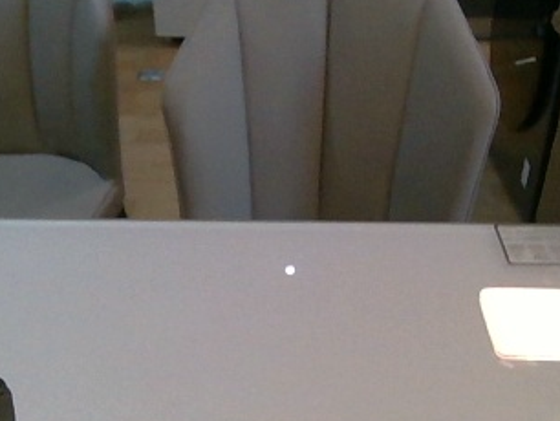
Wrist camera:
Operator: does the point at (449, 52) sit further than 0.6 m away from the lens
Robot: yes
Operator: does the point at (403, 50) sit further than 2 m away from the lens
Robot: no
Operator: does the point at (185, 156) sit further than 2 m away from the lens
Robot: no
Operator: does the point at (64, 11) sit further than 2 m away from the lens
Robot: no
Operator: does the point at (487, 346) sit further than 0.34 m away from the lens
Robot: yes
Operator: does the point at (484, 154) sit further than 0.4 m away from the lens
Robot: yes
